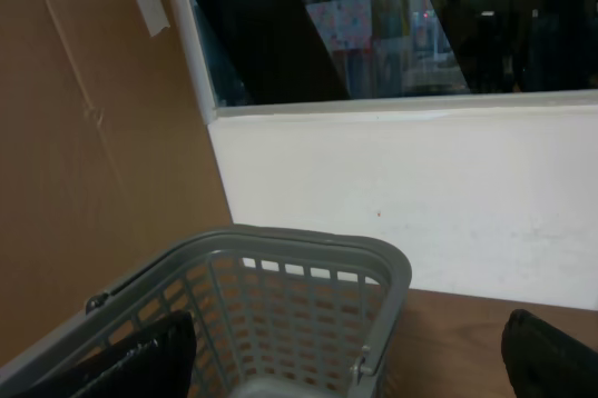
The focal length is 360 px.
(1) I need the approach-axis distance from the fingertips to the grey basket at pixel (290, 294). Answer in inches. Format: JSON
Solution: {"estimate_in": 10.9}
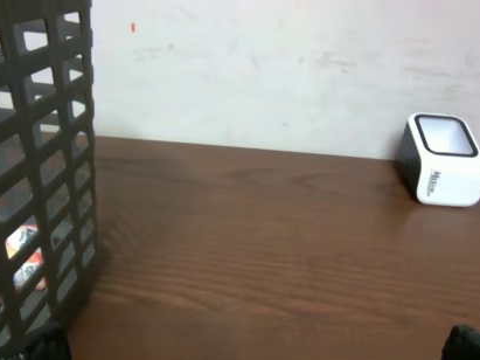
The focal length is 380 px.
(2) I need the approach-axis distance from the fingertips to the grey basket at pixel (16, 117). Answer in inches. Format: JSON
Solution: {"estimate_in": 4.1}
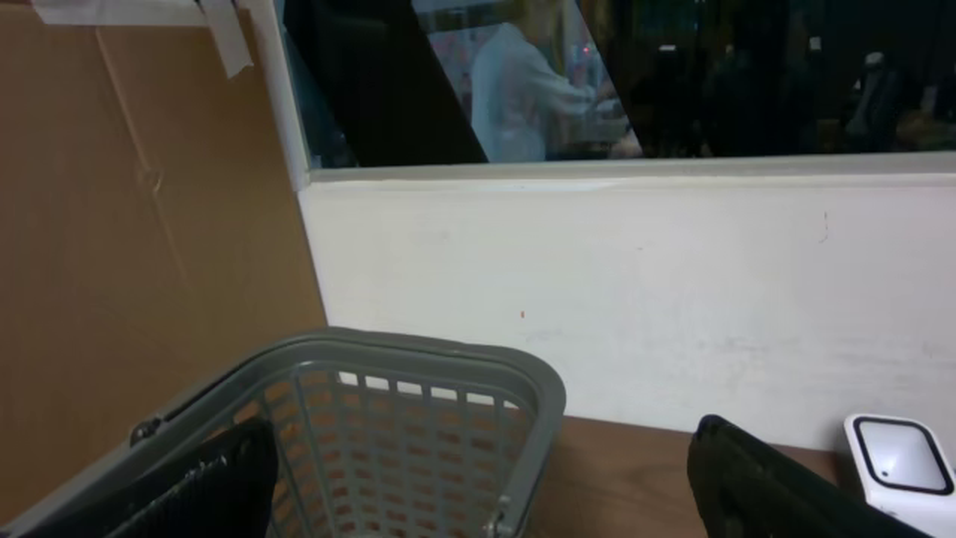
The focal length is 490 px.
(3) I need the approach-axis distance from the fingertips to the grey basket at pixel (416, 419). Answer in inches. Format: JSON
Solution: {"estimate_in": 10.3}
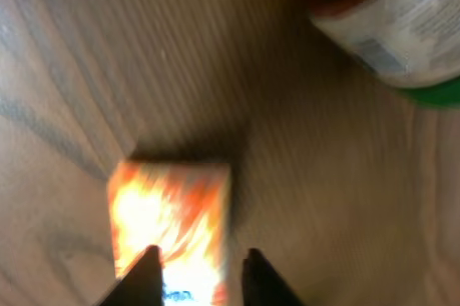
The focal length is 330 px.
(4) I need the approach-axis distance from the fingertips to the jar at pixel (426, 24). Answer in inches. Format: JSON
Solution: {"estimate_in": 2.0}
